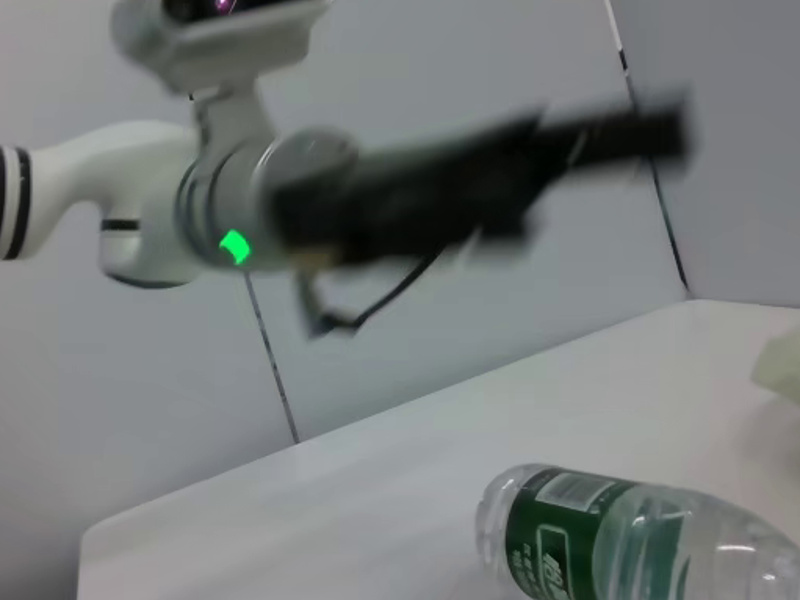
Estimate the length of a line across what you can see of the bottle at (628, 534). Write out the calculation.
True size ≈ 12.9 cm
Edges: (476, 534), (781, 534)
Apparent size = 781 - 476 = 305 px
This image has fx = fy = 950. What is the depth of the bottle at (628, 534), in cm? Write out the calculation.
Distance = focal length × true size / apparent size = 950 × 12.9 / 305 = 40.2 cm
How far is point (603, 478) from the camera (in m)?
0.40
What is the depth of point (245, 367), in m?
0.84
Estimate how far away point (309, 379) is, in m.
0.85
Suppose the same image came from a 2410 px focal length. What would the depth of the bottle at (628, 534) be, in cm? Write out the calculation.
Distance = focal length × true size / apparent size = 2410 × 12.9 / 305 = 101.9 cm
